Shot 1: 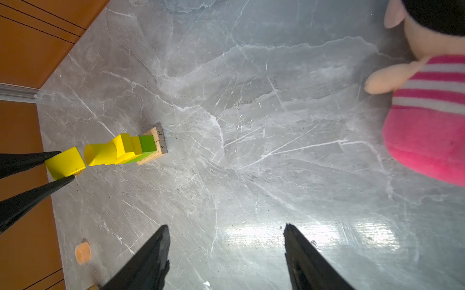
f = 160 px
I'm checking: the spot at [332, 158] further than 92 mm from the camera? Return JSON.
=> {"answer": true}
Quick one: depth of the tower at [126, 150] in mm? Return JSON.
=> {"answer_mm": 251}
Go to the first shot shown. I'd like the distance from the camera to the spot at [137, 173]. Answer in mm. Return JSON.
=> {"answer_mm": 352}
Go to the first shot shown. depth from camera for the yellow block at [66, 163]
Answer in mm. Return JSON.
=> {"answer_mm": 203}
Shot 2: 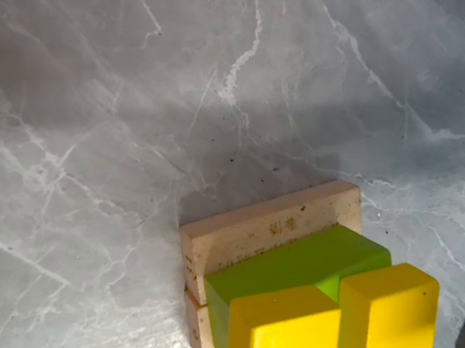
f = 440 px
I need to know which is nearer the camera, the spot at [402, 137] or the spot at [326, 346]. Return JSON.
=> {"answer": "spot at [326, 346]"}
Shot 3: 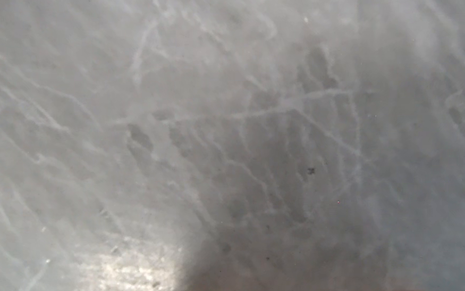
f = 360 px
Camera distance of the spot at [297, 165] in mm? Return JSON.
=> {"answer_mm": 95}
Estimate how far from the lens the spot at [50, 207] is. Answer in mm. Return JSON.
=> {"answer_mm": 110}
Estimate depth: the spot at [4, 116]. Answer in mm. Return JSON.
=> {"answer_mm": 109}
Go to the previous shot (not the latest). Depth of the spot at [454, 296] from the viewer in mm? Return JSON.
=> {"answer_mm": 247}
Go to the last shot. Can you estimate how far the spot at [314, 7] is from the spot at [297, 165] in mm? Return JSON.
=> {"answer_mm": 38}
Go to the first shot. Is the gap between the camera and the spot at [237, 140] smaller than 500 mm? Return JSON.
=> {"answer": true}
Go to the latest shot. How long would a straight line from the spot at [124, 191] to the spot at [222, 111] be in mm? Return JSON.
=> {"answer_mm": 34}
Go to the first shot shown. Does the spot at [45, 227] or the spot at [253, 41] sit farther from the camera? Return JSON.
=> {"answer": "spot at [45, 227]"}
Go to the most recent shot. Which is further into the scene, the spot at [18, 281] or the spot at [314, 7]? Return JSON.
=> {"answer": "spot at [18, 281]"}
